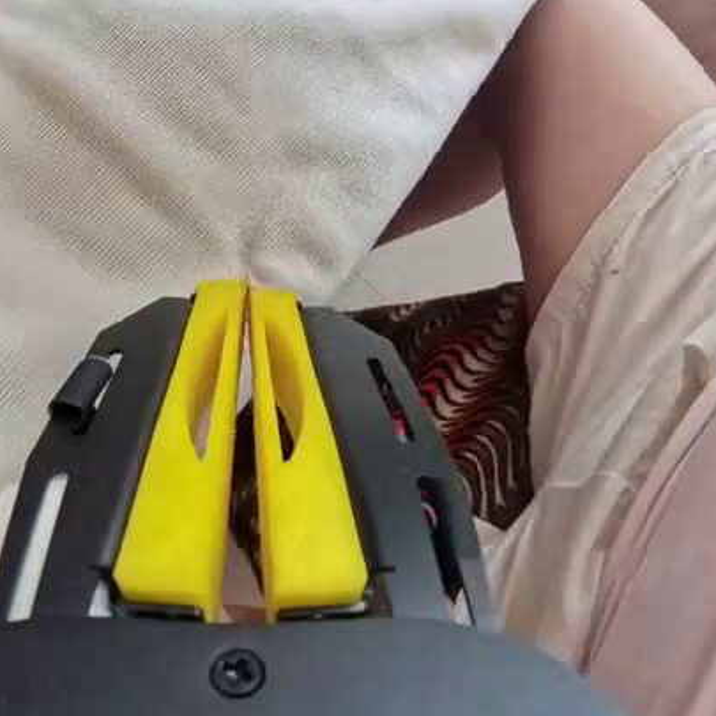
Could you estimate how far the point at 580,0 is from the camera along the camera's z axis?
278 millimetres

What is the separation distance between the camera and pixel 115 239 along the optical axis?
0.178 m

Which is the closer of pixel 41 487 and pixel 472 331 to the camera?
pixel 41 487

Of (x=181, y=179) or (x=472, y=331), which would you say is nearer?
(x=181, y=179)

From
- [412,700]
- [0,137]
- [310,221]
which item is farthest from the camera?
[310,221]

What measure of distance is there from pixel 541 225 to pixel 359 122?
0.133 metres

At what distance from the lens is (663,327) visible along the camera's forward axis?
216 millimetres

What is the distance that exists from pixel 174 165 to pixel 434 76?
151mm

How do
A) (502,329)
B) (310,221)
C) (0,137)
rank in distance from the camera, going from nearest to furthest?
(0,137) < (310,221) < (502,329)

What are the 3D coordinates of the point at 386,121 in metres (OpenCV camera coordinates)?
(0.018, -0.117, 0.231)

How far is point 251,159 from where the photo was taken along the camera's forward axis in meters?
0.203

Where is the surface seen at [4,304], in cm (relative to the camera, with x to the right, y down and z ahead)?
(-13.2, -1.7, 15.5)

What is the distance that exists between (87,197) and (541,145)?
26.0cm

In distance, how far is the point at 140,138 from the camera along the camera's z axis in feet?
0.586

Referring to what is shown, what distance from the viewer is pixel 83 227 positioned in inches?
6.73

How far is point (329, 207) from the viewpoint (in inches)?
8.73

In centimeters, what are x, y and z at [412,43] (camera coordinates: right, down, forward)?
(3.6, -16.7, 23.6)

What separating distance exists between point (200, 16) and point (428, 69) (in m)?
0.125

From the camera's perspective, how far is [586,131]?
0.265 m

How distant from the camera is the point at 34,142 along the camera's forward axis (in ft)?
0.516

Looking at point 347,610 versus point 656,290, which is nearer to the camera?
point 347,610

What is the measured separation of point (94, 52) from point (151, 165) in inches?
2.35

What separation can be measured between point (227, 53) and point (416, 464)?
0.661 feet
